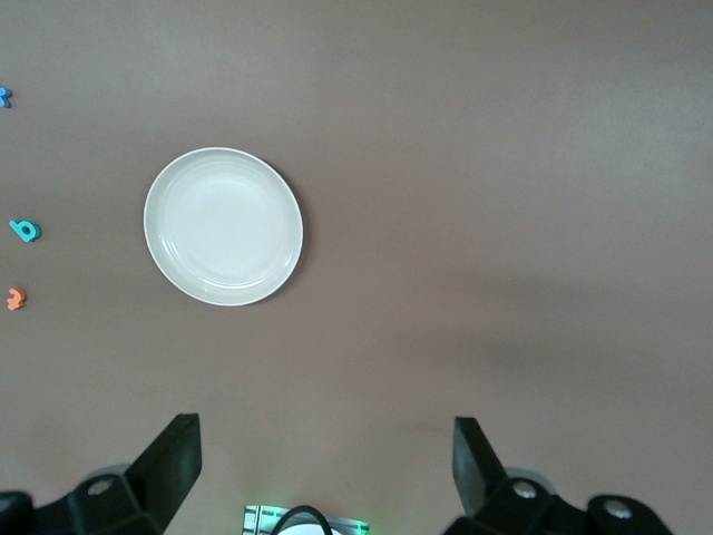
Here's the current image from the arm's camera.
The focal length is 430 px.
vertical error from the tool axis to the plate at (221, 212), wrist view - up: 87mm
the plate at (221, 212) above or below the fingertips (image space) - above
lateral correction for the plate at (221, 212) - left
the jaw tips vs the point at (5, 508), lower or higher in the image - higher
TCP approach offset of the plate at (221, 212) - 397mm
